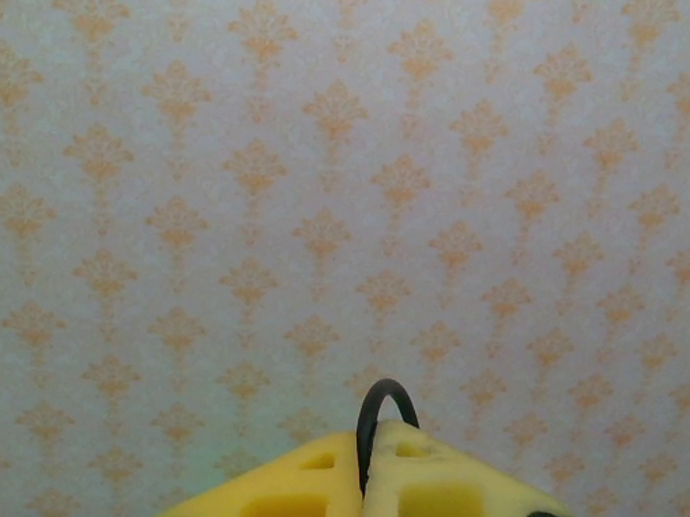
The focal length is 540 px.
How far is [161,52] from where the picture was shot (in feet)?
1.539

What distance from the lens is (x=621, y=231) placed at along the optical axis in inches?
22.77

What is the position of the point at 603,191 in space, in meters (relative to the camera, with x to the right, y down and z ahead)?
(0.276, -0.072, 0.558)

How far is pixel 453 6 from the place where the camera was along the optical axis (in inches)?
18.71

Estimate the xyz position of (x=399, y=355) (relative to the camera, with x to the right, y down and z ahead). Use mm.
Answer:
(63, 112, 615)

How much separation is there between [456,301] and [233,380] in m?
0.265

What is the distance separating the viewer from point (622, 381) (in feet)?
2.165

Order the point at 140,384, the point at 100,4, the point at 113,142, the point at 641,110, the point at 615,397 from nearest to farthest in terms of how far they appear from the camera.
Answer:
the point at 100,4 → the point at 113,142 → the point at 641,110 → the point at 140,384 → the point at 615,397

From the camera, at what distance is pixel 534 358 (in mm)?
634

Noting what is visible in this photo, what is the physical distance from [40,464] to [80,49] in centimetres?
46.4

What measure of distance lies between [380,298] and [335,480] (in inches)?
20.21

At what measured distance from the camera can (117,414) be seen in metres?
0.610

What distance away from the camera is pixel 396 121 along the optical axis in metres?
0.511

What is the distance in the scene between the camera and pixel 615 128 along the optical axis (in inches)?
20.94

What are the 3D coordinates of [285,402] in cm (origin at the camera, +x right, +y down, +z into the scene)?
(-6.9, 16.7, 62.4)

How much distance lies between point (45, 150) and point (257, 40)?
0.712 feet

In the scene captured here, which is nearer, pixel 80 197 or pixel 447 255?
pixel 80 197

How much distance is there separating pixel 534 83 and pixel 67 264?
0.490 metres

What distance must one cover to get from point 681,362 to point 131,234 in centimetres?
66.4

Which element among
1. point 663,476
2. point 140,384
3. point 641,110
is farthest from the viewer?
point 663,476

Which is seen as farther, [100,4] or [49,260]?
[49,260]

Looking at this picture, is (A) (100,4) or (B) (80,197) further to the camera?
(B) (80,197)

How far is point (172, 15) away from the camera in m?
0.459
